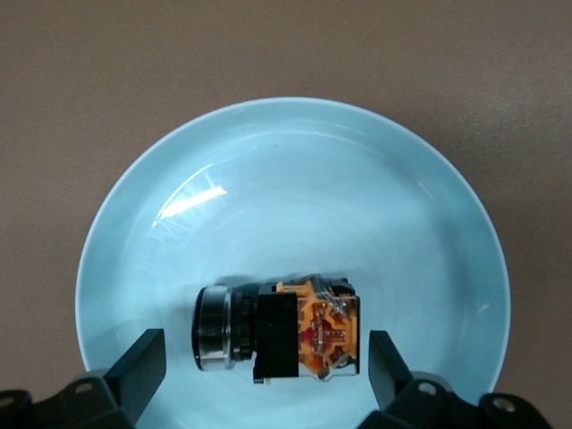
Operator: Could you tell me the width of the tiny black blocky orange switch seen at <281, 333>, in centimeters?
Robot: About 4 cm.
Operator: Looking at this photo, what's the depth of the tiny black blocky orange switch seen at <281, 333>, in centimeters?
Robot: About 14 cm.
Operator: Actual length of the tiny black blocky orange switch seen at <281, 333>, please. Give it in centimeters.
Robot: About 7 cm.
